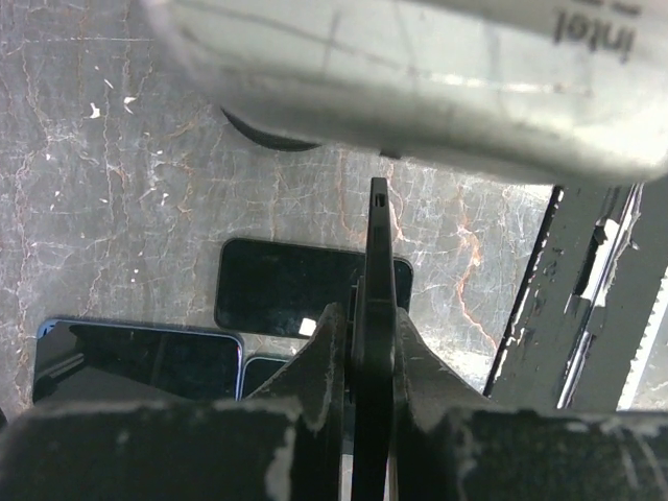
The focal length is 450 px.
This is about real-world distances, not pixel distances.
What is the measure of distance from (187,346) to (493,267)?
246 millimetres

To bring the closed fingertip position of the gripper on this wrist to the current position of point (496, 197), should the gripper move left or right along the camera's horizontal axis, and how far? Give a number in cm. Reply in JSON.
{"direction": "right", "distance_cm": 11.8}

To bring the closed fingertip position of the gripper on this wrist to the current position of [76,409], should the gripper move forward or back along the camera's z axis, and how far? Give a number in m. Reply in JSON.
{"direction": "back", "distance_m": 0.112}

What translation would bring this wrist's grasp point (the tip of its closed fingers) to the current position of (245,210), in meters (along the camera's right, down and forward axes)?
(-0.079, -0.049, 0.202)

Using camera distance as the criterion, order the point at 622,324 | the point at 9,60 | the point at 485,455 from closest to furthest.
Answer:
the point at 485,455
the point at 9,60
the point at 622,324

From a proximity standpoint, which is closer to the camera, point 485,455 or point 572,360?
point 485,455

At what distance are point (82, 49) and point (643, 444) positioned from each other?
1.312 ft

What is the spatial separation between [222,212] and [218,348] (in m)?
0.103

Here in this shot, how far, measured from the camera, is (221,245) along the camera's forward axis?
35.2 centimetres

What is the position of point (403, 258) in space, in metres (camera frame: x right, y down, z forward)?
(0.056, 0.006, 0.356)

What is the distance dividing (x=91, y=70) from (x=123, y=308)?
17.4cm

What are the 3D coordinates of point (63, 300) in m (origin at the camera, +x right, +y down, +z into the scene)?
(-0.199, 0.037, 0.353)

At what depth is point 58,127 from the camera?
0.343 m

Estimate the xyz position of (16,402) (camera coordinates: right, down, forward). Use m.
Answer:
(-0.235, 0.113, 0.358)

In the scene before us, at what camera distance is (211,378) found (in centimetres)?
35.3

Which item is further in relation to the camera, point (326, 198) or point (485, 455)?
point (326, 198)

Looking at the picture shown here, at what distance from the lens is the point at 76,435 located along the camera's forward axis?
3.5 centimetres

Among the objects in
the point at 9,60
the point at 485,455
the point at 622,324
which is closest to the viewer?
the point at 485,455

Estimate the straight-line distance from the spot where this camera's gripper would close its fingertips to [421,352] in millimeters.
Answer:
52

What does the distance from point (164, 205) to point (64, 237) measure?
75 millimetres

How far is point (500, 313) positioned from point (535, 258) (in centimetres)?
5.5

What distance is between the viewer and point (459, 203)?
0.353 meters

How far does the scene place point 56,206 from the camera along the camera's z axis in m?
0.347

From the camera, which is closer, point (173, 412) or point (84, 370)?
point (173, 412)

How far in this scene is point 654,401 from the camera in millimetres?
368

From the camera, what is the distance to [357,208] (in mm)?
353

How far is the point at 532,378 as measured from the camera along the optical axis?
36.5 centimetres
